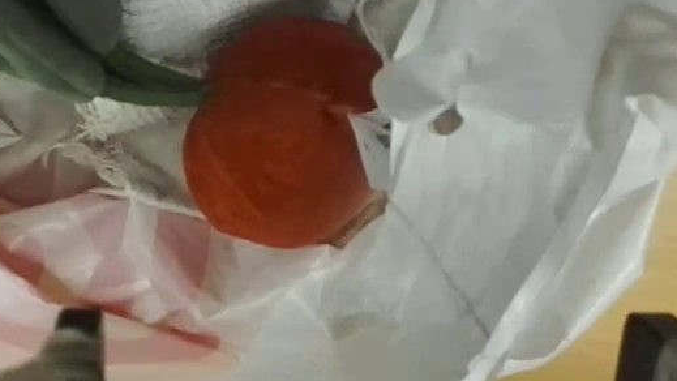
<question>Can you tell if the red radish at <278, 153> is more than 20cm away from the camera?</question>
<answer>yep</answer>
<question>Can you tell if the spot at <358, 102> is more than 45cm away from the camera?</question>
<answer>nope</answer>
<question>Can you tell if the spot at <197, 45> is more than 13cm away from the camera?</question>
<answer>yep</answer>
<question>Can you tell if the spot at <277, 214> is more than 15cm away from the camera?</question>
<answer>yep</answer>
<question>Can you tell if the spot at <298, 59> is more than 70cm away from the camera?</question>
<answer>nope</answer>
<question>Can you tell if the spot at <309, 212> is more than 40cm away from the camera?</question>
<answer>nope</answer>
